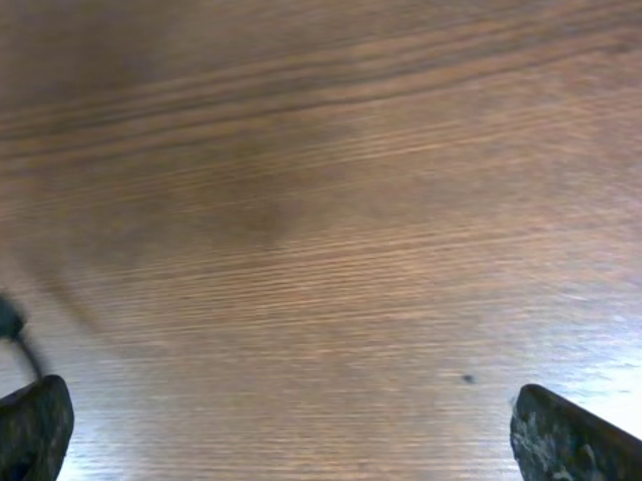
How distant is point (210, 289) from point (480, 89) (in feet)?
0.534

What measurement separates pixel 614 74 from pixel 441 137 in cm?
7.7

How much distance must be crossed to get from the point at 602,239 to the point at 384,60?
0.417 ft

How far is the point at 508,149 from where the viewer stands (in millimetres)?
208

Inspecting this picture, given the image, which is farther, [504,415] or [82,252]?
[82,252]

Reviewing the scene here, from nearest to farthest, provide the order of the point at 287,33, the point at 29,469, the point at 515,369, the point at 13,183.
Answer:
the point at 29,469
the point at 515,369
the point at 287,33
the point at 13,183

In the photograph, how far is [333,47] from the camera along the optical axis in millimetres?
222

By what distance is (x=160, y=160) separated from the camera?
237mm

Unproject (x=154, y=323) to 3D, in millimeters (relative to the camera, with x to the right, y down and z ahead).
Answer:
(-89, 44, 236)

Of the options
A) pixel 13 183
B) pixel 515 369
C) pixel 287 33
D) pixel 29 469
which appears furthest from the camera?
pixel 13 183

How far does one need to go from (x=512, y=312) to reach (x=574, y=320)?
0.026m

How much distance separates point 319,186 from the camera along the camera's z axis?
22.2cm

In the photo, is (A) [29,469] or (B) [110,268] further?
(B) [110,268]

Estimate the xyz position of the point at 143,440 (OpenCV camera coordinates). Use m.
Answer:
(-0.096, 0.107, 0.236)

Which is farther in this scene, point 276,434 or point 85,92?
point 85,92

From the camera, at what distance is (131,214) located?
0.239 meters

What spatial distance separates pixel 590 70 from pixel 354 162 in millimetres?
110

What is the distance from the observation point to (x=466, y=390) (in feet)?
0.688

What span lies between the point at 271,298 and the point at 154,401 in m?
0.086

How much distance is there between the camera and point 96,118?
9.61 inches

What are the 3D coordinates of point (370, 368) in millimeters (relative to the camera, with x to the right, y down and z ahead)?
(24, 61, 217)

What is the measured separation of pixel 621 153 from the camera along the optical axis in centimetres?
20.1

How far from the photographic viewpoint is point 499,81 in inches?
8.24
